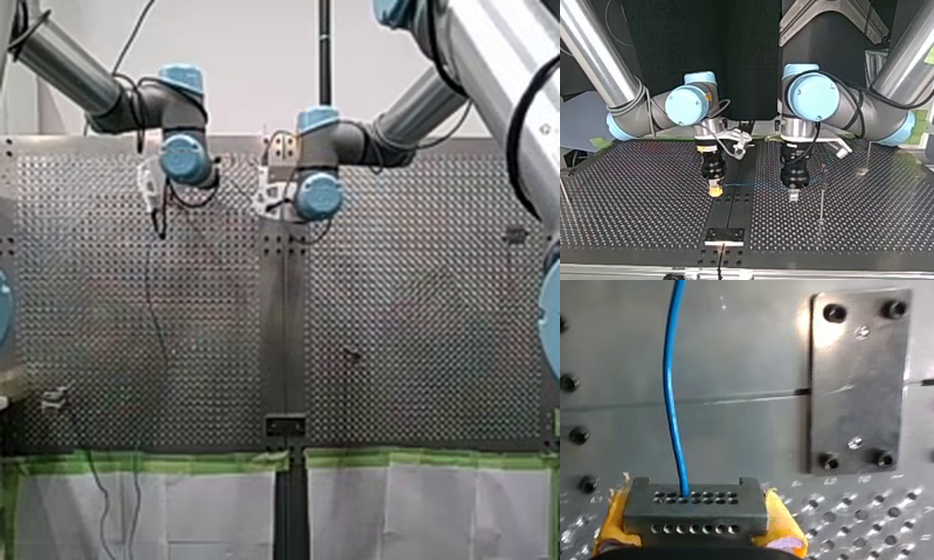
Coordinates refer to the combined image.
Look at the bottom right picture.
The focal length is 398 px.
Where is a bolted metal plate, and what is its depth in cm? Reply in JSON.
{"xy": [856, 380], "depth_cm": 21.5}
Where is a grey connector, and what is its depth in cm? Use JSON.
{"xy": [696, 502], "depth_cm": 12.1}
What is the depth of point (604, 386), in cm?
21.6
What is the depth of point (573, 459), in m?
0.23
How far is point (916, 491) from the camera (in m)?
0.24
